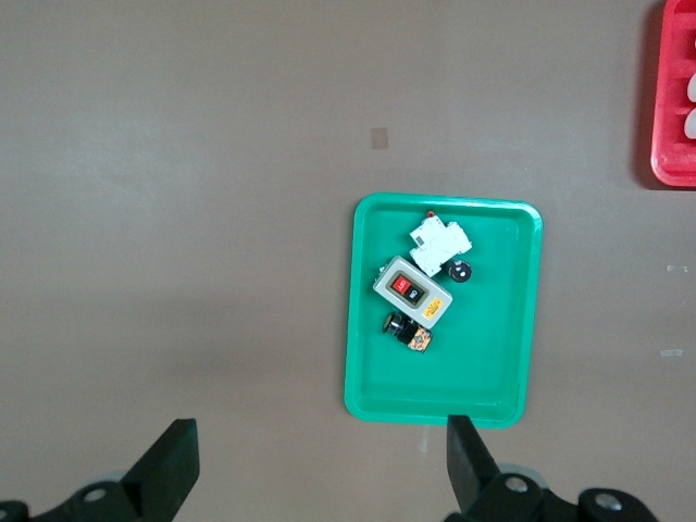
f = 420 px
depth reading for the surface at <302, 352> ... 638 millimeters
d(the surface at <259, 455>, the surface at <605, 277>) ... 590 millimeters
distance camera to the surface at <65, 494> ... 671 millimeters
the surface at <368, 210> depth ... 596 millimeters
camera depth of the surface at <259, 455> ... 657 millimeters
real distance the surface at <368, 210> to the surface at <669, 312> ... 473 millimeters
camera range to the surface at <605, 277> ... 617 millimeters
